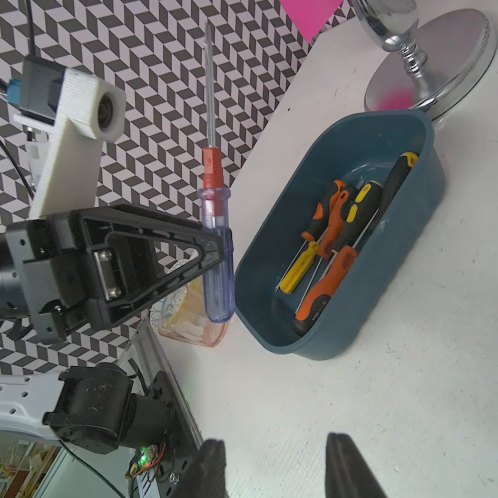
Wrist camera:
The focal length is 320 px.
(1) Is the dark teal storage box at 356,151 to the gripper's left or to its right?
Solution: From what I can see, right.
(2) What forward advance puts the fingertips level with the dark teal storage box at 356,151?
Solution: I'd say 32.4cm.
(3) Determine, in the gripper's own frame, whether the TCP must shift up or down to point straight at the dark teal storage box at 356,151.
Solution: Move up.
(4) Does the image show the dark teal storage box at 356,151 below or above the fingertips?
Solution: In the image, the dark teal storage box at 356,151 is above the fingertips.
